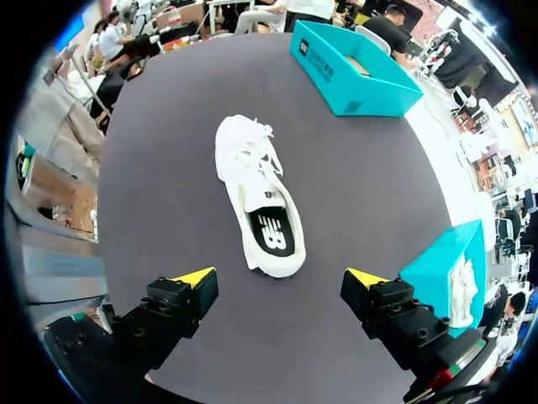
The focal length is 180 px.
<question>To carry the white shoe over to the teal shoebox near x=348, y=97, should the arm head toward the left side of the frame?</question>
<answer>no</answer>
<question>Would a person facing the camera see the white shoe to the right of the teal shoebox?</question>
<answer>yes</answer>
